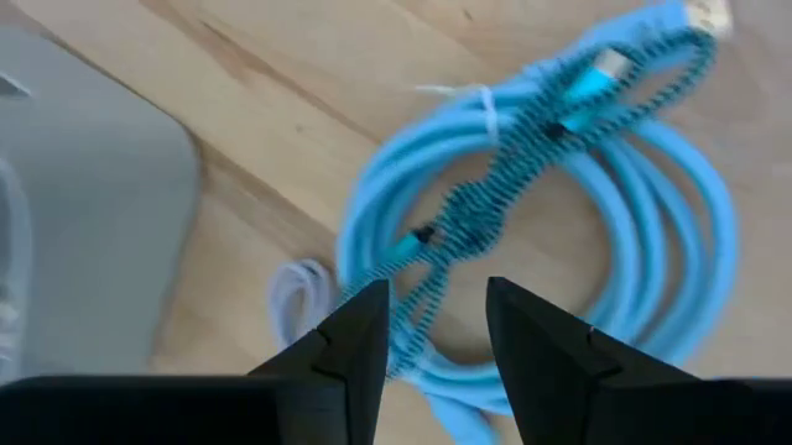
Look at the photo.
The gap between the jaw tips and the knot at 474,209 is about 1.3 inches.
